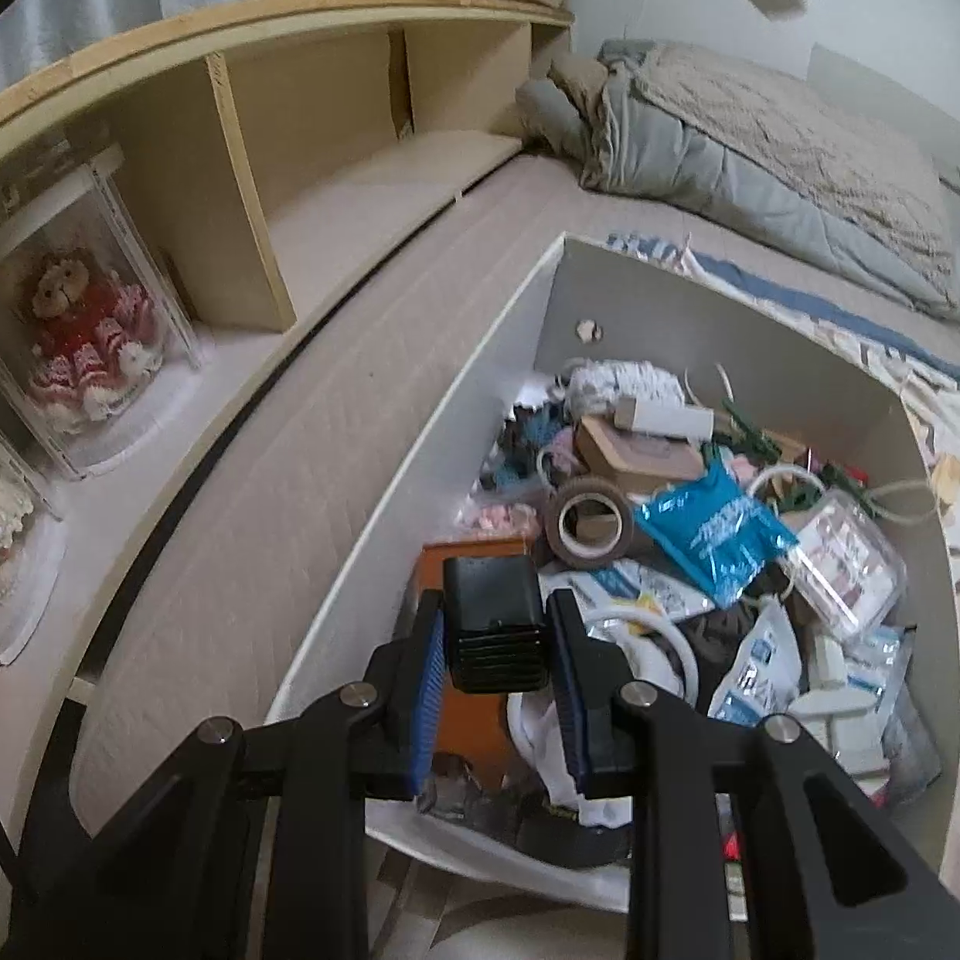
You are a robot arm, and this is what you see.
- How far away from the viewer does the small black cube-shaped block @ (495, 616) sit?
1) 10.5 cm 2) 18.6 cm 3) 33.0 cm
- 1
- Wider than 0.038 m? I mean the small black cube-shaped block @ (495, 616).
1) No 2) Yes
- 1
